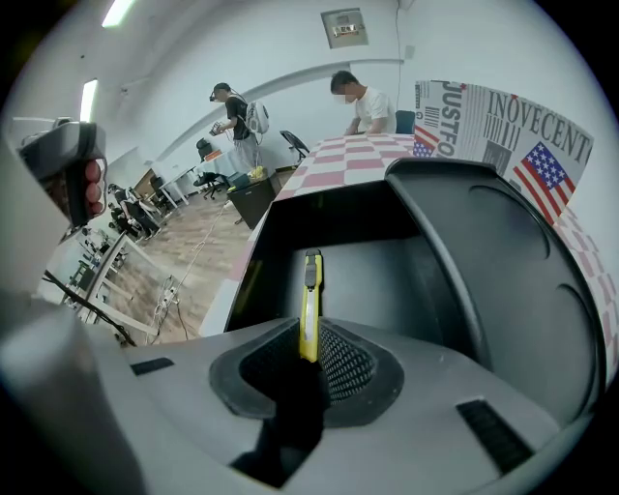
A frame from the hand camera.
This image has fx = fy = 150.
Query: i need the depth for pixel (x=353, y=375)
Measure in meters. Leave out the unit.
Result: 0.06
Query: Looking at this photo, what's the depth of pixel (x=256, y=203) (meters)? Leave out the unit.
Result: 1.34
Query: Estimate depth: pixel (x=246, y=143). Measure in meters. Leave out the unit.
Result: 1.63
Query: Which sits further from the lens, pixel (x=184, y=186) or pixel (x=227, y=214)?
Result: pixel (x=184, y=186)
